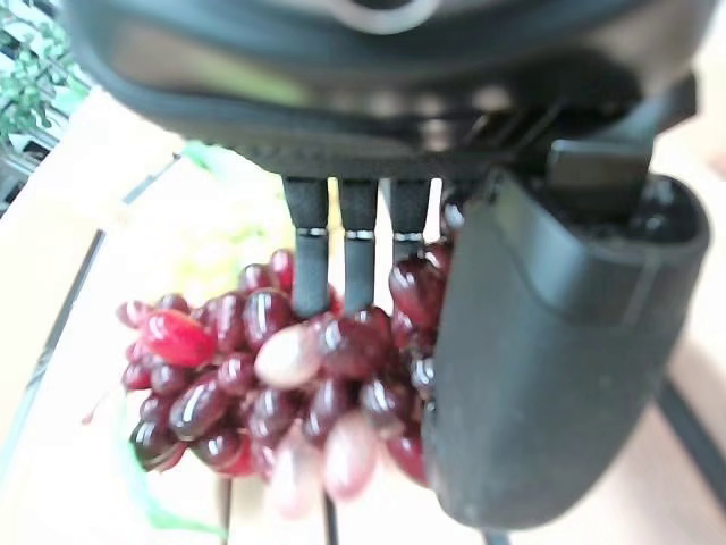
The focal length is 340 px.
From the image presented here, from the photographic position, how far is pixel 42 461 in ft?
0.739

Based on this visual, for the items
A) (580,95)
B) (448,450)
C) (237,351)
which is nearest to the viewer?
(580,95)

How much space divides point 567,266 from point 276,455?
0.368ft

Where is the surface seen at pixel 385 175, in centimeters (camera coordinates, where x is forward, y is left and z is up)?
(7.7, -0.1, 2.4)

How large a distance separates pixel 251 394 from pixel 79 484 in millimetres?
215

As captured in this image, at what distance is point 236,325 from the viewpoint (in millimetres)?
137

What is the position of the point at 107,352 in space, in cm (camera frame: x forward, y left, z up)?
(28.9, 23.3, -5.9)

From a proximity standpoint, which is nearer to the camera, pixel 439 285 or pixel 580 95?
pixel 580 95

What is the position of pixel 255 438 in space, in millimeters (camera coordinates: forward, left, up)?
(118, 43, -54)

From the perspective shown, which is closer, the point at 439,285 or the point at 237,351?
the point at 439,285

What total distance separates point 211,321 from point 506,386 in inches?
4.90

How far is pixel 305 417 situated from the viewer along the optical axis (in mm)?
110

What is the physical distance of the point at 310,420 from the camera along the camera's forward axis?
0.108 metres

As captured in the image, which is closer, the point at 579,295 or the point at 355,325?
the point at 579,295

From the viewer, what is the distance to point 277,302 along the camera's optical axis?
0.416 ft

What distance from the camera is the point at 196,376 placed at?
13.9 cm

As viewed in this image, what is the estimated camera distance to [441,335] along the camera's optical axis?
80mm

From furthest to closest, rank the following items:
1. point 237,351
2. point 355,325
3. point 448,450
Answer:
point 237,351 > point 355,325 > point 448,450

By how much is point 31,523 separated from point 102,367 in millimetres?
112

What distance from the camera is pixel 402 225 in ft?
0.377

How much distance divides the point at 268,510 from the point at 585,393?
173 millimetres

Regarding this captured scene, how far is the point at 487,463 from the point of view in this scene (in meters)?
0.070

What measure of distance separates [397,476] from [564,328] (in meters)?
0.117
